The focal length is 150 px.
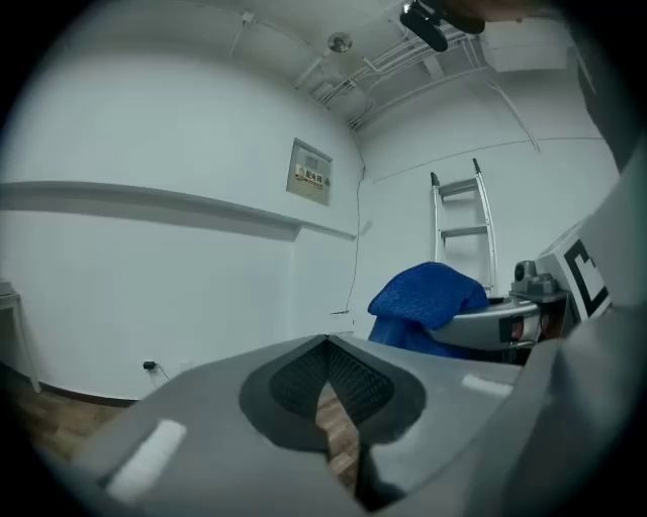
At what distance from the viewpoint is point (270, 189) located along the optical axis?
1.043 metres

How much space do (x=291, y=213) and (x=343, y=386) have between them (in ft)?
3.916

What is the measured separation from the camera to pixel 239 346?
0.996m

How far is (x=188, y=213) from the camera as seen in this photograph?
2.674ft

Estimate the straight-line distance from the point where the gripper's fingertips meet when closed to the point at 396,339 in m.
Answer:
0.054

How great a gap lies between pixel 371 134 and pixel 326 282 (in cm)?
207.5

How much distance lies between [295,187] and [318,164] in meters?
0.431

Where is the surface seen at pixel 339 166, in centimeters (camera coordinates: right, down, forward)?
(15.2, -103.5, 154.4)

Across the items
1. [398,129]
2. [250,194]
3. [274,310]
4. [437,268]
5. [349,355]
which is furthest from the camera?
[398,129]

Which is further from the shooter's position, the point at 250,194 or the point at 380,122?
the point at 380,122

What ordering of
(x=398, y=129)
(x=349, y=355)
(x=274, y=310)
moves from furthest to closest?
(x=398, y=129) > (x=274, y=310) > (x=349, y=355)

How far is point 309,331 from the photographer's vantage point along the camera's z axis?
1.334 metres

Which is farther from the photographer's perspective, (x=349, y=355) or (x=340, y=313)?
(x=340, y=313)

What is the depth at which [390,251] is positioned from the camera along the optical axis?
1.471 meters

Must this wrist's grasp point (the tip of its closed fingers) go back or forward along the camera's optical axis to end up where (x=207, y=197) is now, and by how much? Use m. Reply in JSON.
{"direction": "forward", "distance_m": 0.659}

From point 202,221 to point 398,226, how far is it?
1691 mm

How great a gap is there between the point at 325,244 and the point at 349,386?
4.606 feet

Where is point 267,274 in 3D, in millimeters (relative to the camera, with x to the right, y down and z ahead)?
(-473, 127, 1194)

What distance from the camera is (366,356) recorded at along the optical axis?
2.87 inches

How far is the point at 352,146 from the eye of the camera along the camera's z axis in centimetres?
172.4

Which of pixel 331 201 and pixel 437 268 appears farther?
pixel 331 201

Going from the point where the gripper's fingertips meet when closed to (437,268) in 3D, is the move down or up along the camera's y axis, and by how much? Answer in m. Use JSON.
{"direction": "up", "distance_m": 0.045}

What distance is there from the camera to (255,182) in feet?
3.173

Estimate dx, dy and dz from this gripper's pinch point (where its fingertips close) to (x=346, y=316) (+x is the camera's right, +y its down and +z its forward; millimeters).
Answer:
(208, 553, 1417)

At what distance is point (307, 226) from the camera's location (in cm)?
133.2

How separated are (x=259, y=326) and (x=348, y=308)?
94.2cm

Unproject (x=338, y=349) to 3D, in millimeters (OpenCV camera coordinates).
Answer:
(8, 61, 92)
